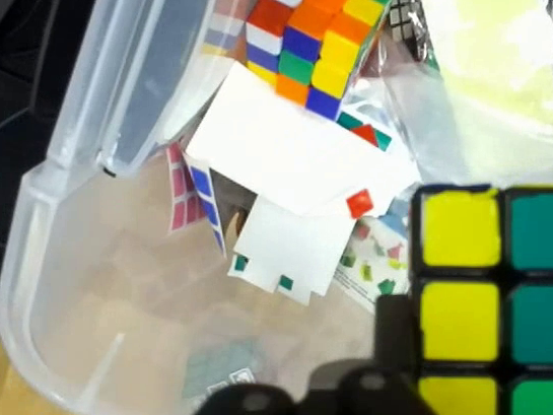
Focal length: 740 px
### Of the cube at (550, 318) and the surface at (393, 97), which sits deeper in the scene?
surface at (393, 97)

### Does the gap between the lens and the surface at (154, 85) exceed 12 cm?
yes

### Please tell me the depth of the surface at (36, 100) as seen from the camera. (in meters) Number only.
0.315

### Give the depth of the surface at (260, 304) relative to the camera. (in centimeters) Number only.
44.9

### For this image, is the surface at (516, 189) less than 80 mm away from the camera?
no

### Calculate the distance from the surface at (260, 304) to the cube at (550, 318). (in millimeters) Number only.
320

